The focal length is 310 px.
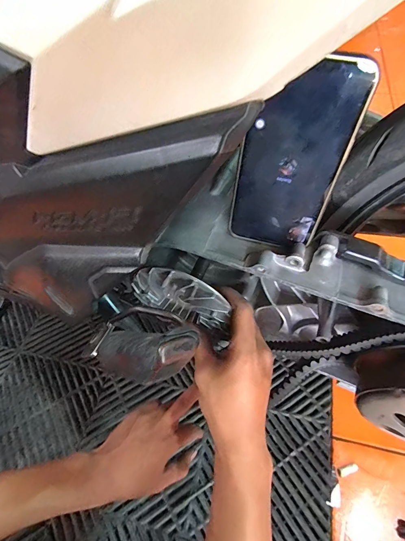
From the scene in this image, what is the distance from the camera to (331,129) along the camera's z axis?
0.204m

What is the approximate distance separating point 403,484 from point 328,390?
16.0 cm

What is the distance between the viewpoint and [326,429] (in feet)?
1.686

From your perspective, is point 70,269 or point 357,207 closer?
point 70,269

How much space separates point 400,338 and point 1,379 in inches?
26.14

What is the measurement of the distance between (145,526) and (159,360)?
1.470ft

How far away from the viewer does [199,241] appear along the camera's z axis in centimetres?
28.8

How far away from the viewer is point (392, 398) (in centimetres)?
26.7

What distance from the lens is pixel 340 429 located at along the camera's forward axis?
60.0 cm

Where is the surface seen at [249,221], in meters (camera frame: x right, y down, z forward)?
(0.041, -0.043, 0.277)

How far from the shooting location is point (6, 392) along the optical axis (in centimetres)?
58.9

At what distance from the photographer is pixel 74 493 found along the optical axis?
1.109 feet

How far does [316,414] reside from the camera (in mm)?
532

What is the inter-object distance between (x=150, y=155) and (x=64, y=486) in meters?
0.367

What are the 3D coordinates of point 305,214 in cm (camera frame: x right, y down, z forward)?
(8.4, -4.6, 25.5)

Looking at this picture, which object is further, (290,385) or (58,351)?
(58,351)

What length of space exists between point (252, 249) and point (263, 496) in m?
0.212

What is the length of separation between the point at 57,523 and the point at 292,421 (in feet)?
1.289

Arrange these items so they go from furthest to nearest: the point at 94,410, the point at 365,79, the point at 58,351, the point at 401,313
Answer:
the point at 58,351
the point at 94,410
the point at 401,313
the point at 365,79

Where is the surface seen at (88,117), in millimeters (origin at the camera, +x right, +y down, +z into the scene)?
(-50, -67, 139)

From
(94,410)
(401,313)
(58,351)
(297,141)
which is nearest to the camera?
(297,141)

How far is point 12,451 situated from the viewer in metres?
0.531

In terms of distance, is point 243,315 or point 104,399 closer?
point 243,315
